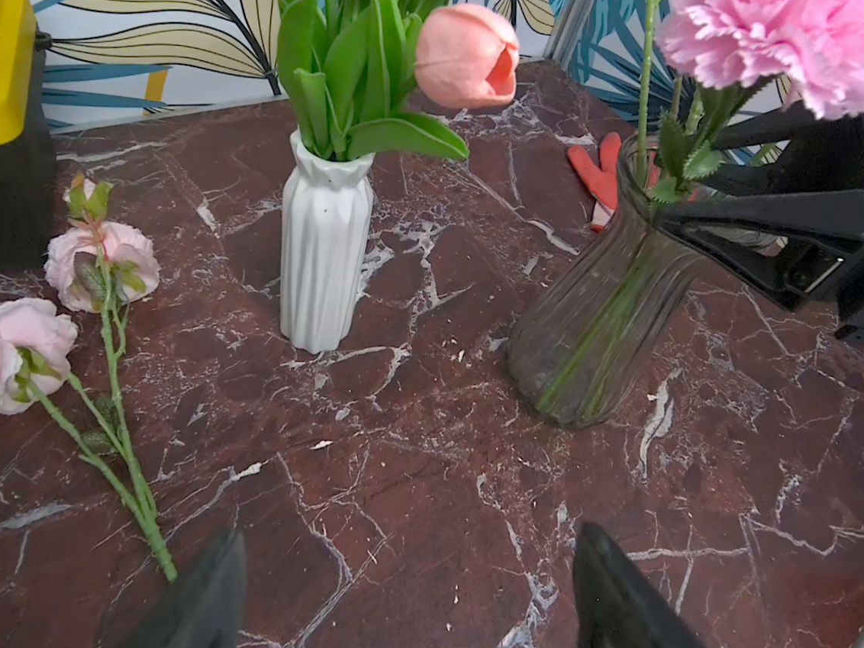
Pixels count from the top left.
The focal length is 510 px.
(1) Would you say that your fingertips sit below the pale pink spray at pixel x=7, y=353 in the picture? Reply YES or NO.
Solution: YES
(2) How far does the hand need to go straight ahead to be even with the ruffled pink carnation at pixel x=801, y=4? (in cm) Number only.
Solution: 9.9
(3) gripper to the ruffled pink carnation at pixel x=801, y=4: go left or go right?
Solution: right
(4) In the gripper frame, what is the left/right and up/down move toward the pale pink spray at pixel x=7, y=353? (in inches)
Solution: 10.0 left; 4.4 down
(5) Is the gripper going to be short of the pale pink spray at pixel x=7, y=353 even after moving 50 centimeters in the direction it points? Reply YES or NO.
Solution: NO
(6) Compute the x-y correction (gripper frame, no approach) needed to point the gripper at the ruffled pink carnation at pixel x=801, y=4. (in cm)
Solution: 11.4 right; 8.1 up
